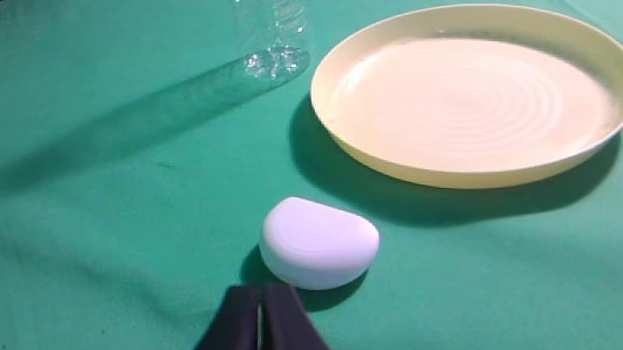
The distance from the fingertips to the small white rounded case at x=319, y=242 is 15.6 cm.
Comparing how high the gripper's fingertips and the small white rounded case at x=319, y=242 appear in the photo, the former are lower.
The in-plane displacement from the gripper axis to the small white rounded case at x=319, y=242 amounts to 2.9 cm right and 5.5 cm down.
